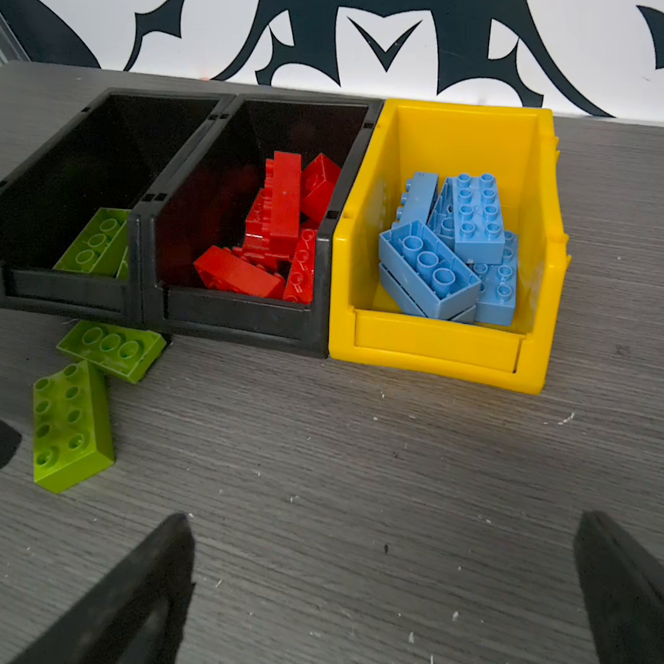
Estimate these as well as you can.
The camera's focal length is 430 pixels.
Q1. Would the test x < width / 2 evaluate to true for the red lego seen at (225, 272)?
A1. yes

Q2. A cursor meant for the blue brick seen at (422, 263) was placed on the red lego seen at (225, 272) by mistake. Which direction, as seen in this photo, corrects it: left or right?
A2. right

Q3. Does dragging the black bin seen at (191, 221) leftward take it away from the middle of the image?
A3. yes

